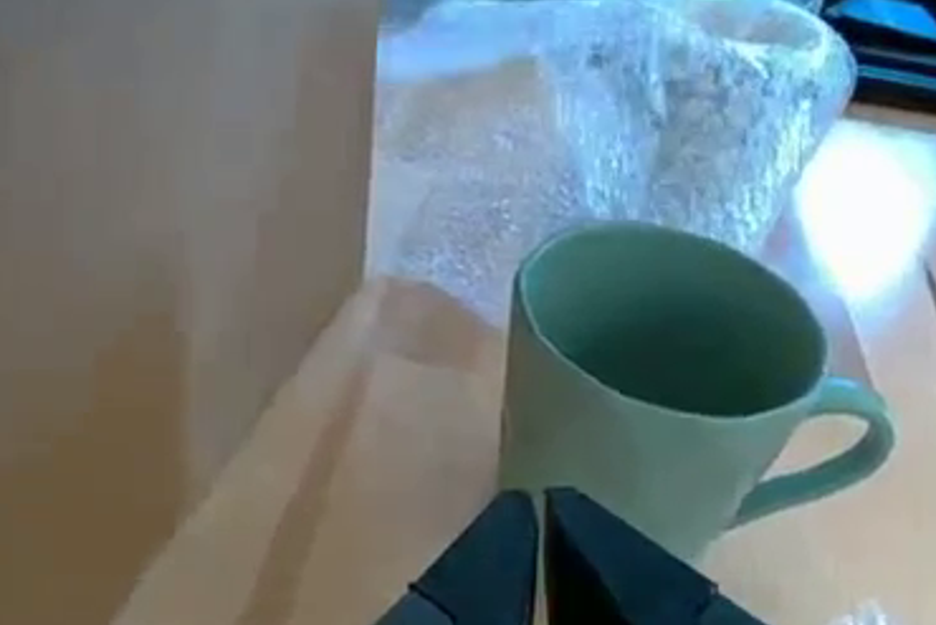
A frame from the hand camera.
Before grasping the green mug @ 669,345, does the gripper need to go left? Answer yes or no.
No

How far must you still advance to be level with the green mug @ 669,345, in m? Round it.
~0.16 m

